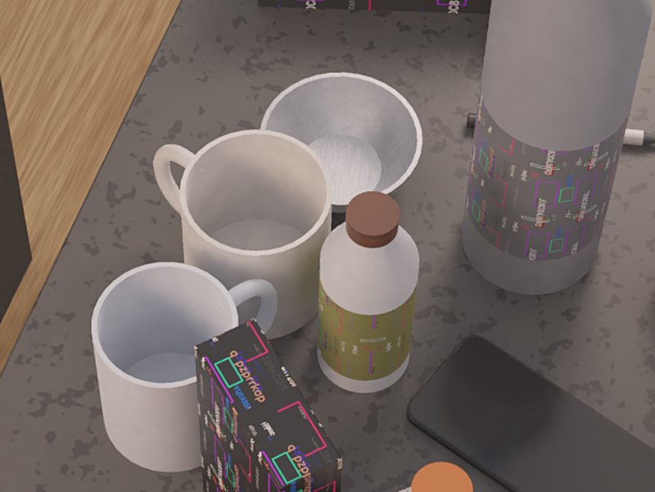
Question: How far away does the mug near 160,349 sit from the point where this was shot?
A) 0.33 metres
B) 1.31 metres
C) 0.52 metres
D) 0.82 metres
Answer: B

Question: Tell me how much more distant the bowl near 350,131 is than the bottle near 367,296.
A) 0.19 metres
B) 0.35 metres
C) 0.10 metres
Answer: A

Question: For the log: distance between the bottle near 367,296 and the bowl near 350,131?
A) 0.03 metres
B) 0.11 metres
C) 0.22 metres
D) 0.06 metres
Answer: C

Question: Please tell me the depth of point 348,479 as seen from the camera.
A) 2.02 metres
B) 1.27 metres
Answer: B

